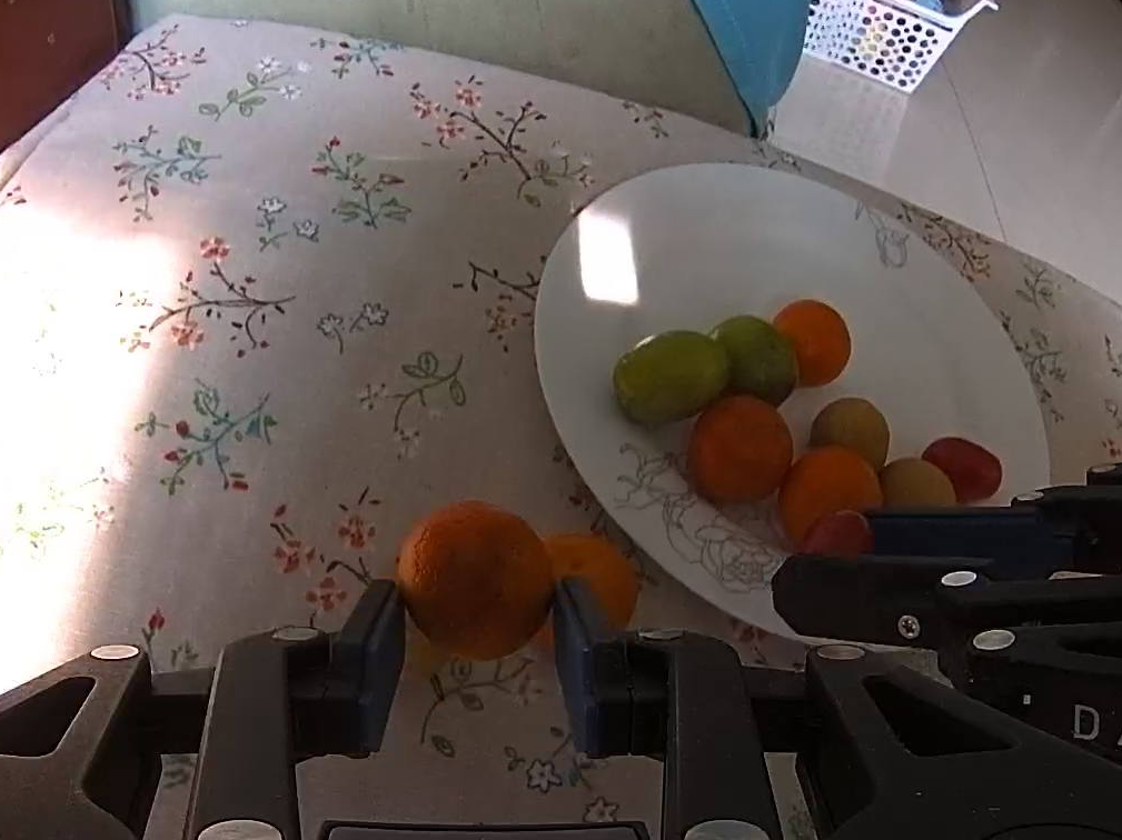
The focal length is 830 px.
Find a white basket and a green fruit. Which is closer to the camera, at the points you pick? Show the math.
White basket: pixel (870, 29), depth ≈ 106.6 cm
Green fruit: pixel (678, 370), depth ≈ 24.1 cm
Compare the depths: 24.1 < 106.6
Answer: green fruit
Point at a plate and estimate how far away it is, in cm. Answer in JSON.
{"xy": [696, 245], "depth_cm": 30.6}
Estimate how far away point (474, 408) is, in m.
0.26
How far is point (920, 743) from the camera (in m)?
0.08
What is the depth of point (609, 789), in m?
0.20
